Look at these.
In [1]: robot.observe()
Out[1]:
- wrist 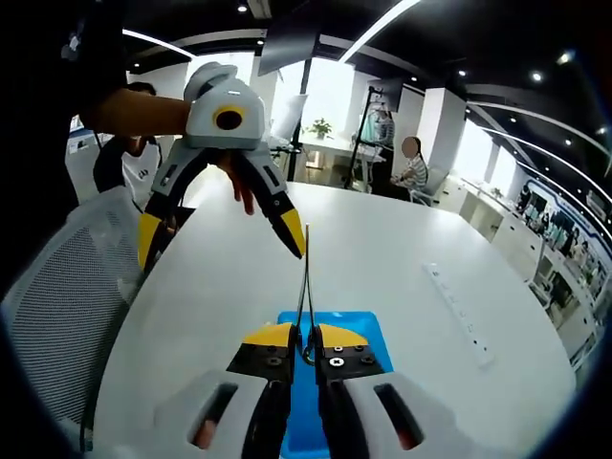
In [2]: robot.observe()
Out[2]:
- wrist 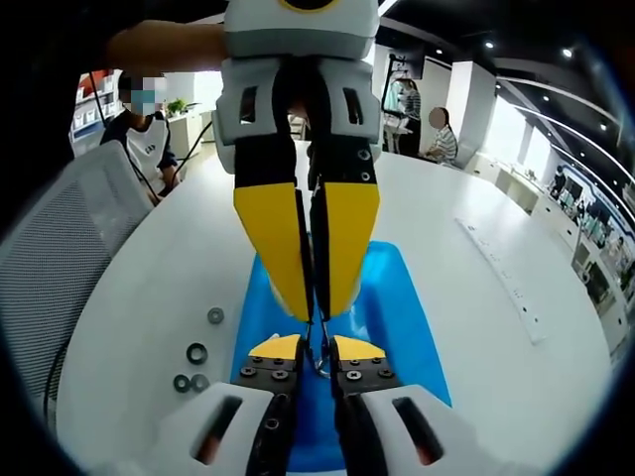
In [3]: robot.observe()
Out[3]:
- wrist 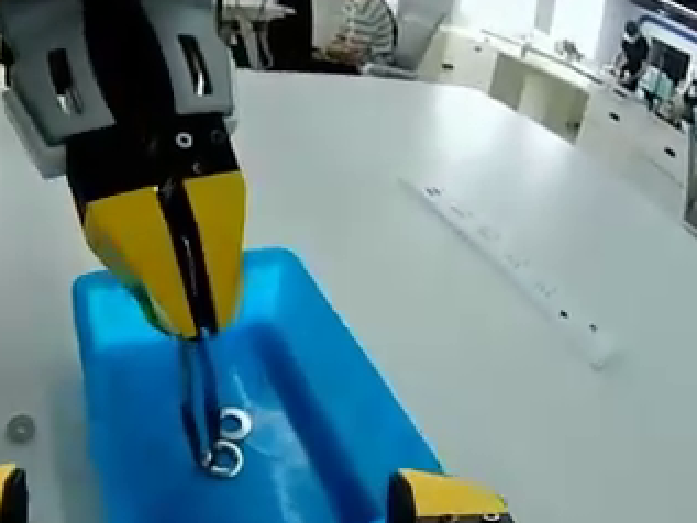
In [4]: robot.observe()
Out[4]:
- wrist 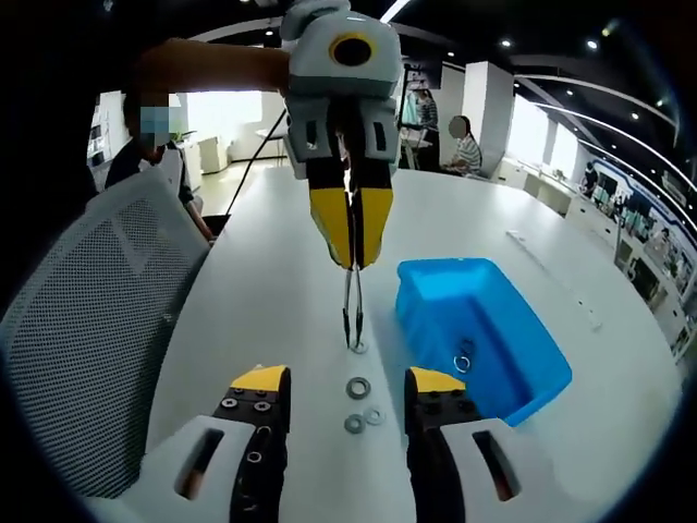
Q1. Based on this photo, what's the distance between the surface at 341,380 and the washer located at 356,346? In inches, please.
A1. Around 1.4 inches.

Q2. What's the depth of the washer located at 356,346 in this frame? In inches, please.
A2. Around 7.6 inches.

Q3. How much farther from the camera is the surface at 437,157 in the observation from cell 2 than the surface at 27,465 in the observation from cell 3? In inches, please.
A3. 62.6 inches.

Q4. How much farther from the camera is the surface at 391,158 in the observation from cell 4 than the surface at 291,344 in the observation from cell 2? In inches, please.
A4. 1.7 inches.

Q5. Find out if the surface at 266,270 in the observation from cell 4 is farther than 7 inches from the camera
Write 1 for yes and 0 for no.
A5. 1

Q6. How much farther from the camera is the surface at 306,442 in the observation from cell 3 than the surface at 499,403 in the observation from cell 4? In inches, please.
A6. 3.0 inches.

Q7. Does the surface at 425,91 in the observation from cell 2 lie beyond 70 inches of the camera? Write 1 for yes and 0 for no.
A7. 1

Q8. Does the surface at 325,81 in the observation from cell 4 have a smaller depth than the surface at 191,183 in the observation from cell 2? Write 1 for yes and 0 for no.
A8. 1

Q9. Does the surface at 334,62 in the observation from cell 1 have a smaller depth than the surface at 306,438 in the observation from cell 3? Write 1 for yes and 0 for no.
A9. 0

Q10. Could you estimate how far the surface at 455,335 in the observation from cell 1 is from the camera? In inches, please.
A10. Around 10.2 inches.

